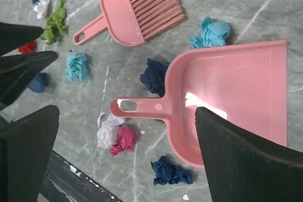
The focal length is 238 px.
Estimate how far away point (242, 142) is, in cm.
8.6
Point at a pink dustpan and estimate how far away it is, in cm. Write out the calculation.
Location: (233, 93)
Edge pixels: (119, 117), (286, 98)
Size in the image = √((286 − 119)² + (117 − 98)²) = 168 px
Physical size ≈ 19.7 cm
Depth = focal length × physical size ÷ size in the image = 238 × 19.7 ÷ 168 = 27.9 cm
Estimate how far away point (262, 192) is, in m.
0.070
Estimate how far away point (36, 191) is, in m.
0.119
